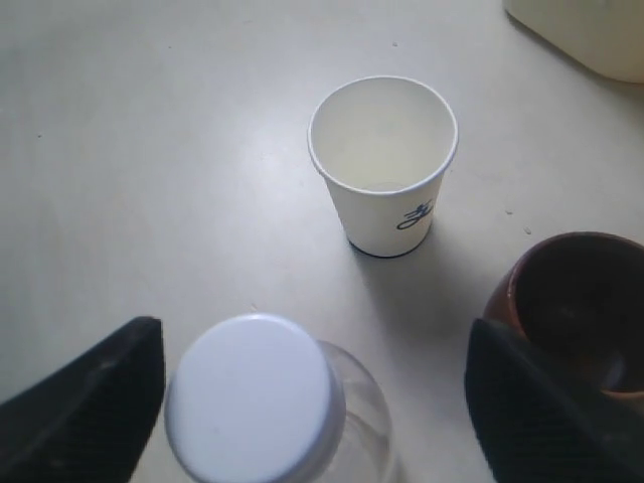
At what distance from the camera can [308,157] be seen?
34.8 cm

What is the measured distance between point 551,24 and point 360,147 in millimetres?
179

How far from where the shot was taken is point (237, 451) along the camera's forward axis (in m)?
0.10

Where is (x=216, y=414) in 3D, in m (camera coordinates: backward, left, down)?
(-0.108, 0.022, 0.042)

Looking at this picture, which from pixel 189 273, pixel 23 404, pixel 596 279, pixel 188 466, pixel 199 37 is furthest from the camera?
pixel 199 37

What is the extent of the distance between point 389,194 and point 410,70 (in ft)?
0.64

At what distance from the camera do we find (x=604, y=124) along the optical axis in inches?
12.78

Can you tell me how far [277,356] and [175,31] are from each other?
0.41 metres

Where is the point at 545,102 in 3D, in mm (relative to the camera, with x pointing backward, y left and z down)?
(-342, -154, -81)

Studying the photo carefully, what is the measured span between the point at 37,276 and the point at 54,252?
0.061ft

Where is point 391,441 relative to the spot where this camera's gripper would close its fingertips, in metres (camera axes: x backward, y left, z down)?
(-0.122, -0.035, 0.075)

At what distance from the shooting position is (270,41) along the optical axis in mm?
424

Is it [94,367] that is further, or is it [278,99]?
[278,99]

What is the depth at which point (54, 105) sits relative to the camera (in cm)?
42.1

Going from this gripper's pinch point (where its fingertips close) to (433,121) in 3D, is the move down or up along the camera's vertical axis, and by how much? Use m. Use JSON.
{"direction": "up", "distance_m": 0.083}

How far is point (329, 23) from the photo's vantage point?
42.4cm

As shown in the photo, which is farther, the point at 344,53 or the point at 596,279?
the point at 344,53

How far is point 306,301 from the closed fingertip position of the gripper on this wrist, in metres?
0.17

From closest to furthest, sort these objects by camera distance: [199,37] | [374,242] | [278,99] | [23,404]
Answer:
[23,404], [374,242], [278,99], [199,37]

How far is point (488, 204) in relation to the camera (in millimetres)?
306

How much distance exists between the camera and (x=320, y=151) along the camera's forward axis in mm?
255

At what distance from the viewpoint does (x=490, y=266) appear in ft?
0.93

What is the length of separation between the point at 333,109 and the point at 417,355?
13.7 cm

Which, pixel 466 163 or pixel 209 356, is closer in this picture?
pixel 209 356

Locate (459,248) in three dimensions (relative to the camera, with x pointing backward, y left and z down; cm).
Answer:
(-29.3, -8.2, 1.6)

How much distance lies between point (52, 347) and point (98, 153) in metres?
0.15

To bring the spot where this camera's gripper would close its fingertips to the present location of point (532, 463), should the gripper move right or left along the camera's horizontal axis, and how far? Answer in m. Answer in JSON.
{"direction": "right", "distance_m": 0.039}
